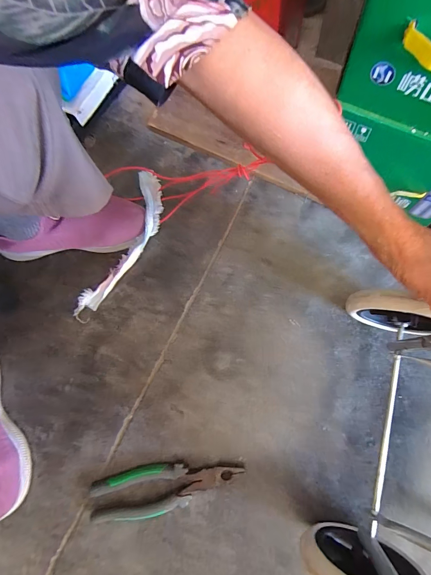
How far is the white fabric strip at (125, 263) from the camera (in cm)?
48.5
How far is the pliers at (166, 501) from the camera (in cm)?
40.9
